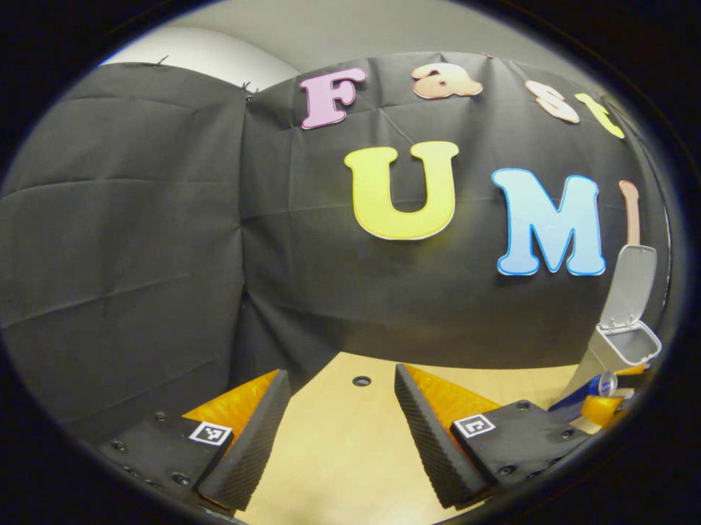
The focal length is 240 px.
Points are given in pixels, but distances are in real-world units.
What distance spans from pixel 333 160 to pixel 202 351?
964mm

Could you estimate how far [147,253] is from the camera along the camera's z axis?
1.797ft

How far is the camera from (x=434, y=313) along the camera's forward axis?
692 millimetres

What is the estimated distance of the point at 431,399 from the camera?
0.094 m

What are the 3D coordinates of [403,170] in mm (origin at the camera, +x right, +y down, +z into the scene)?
(174, -334, 688)

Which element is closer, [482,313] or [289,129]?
[482,313]

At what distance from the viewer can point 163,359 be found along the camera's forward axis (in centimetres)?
54.8

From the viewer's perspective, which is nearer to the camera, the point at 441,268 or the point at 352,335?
the point at 441,268

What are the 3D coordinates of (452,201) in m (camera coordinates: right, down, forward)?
(0.304, -0.205, 0.628)

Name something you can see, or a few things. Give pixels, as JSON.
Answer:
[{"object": "pop can", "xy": [579, 397]}, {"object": "bin", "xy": [623, 343]}]

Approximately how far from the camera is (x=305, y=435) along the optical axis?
426mm

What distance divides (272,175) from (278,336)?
781 millimetres

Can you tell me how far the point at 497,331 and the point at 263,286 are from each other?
0.908 metres

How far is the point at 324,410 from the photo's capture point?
1.742 ft

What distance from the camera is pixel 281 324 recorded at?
91.9 centimetres

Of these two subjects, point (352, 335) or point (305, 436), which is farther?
point (352, 335)

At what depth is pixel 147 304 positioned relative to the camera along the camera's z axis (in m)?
0.531

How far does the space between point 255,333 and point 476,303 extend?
2.995ft
